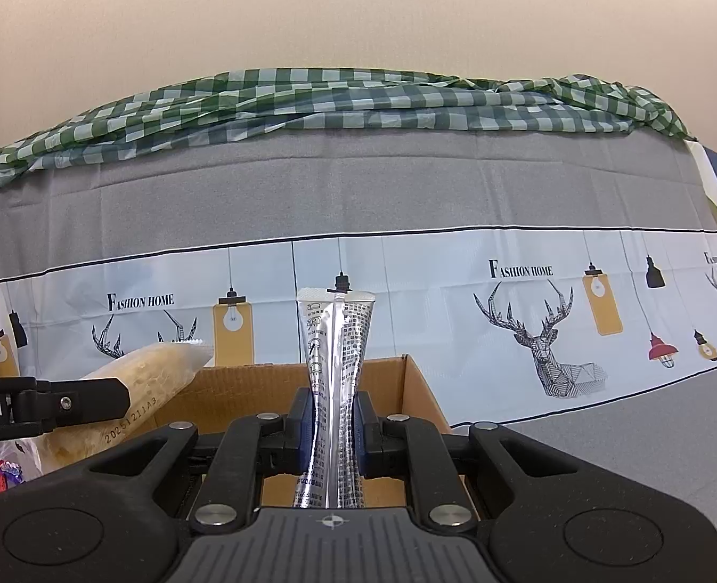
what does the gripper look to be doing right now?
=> It's holding a shiny silver packet upright between its jaws, in front of a box.
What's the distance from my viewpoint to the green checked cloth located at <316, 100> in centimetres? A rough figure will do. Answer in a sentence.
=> In this image, the depth of the green checked cloth located at <316, 100> is roughly 59 centimeters.
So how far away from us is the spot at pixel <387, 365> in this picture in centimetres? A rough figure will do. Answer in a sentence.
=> The spot at pixel <387, 365> lies at roughly 38 centimeters from the camera.
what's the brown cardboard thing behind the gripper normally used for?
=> storing or shipping items
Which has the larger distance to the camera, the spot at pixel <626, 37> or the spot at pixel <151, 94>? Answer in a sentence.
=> Between the spot at pixel <626, 37> and the spot at pixel <151, 94>, the object deeper in the scene is the spot at pixel <626, 37>.
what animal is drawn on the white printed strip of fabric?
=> a deer with antlers
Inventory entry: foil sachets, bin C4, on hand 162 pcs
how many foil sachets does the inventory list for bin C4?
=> The inventory lists 162 pcs in bin C4.
